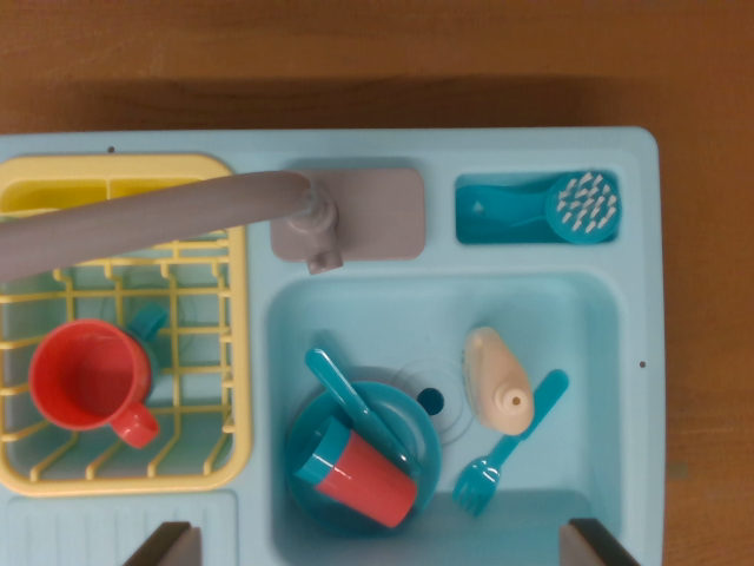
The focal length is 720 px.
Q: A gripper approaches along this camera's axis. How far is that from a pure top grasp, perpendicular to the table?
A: ~3 degrees
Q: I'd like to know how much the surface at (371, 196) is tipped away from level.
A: ~3 degrees
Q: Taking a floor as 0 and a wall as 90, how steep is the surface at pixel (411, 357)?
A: ~3 degrees
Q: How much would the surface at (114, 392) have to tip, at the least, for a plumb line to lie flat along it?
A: ~76 degrees
